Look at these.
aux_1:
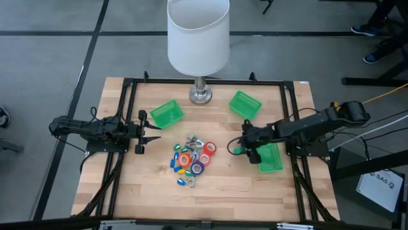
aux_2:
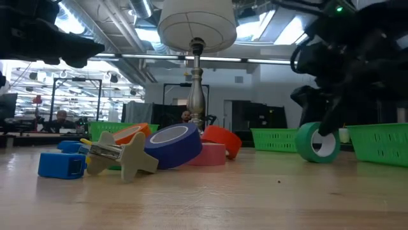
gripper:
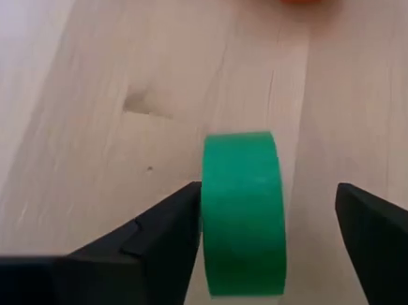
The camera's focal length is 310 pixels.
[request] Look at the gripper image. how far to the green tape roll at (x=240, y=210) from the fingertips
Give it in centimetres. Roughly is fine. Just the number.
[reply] 2
